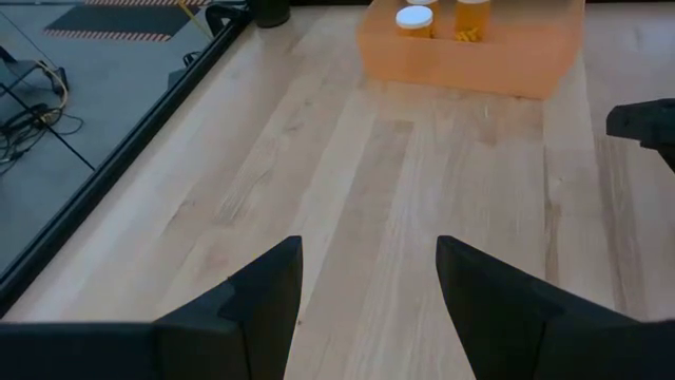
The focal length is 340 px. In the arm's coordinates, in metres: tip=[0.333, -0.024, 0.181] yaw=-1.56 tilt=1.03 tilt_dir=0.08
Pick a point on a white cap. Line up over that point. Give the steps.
White cap: at (413, 16)
Where the gripper would land: (387, 373)
Offset right in the image ≈ 0.070 m
Offset up in the image ≈ 0.381 m
Image right, in the arm's axes = (cos(yaw), sin(yaw)) = (cos(-1.56), sin(-1.56)) = (0.011, -1.000)
Image up, in the arm's axes = (-sin(yaw), cos(yaw)) = (1.000, 0.011)
Move = offset right × image right + offset up × image up = 0.070 × (0.011, -1.000) + 0.381 × (1.000, 0.011) = (0.382, -0.066) m
New position = tip + move = (0.333, -0.024) + (0.382, -0.066) = (0.715, -0.090) m
Length of the move = √(0.382² + (-0.066)²) = 0.388 m
Already lined up (within 0.02 m)? 0.388 ≥ 0.02, so no
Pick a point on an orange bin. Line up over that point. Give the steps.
Orange bin: at (517, 63)
Where the gripper would land: (387, 373)
Offset right in the image ≈ 0.169 m
Offset up in the image ≈ 0.287 m
Image right, in the arm's axes = (cos(yaw), sin(yaw)) = (cos(-1.56), sin(-1.56)) = (0.011, -1.000)
Image up, in the arm's axes = (-sin(yaw), cos(yaw)) = (1.000, 0.011)
Move = offset right × image right + offset up × image up = 0.169 × (0.011, -1.000) + 0.287 × (1.000, 0.011) = (0.289, -0.166) m
New position = tip + move = (0.333, -0.024) + (0.289, -0.166) = (0.622, -0.190) m
Length of the move = √(0.289² + (-0.166)²) = 0.333 m
Already lined up (within 0.02 m)? 0.333 ≥ 0.02, so no
